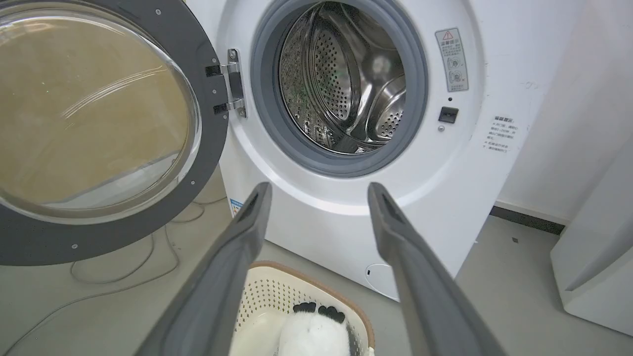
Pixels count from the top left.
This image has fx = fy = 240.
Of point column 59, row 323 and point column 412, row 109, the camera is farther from point column 59, row 323.
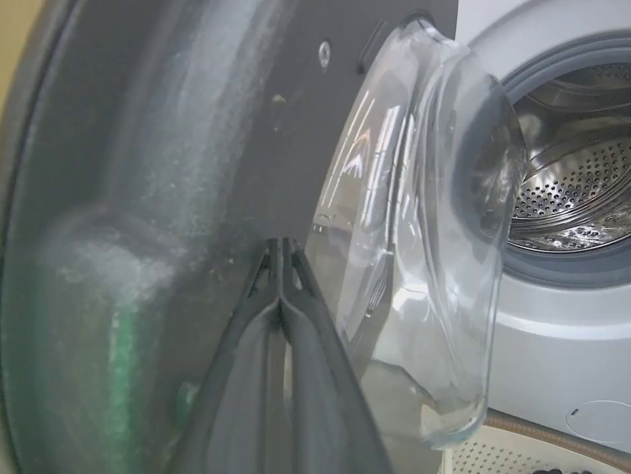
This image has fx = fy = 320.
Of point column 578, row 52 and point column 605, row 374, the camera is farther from point column 605, row 374.
